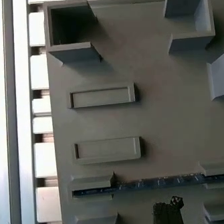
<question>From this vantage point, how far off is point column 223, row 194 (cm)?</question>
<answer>Approx. 22.2 cm.</answer>
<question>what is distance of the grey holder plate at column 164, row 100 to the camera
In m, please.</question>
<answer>Approx. 0.230 m.</answer>
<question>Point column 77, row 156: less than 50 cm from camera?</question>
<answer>Yes.</answer>
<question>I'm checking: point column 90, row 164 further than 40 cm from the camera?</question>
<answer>No.</answer>
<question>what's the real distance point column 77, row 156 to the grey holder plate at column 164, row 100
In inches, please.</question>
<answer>Approx. 3.5 in.</answer>
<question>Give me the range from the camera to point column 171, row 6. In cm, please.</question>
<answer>Approx. 21.1 cm.</answer>
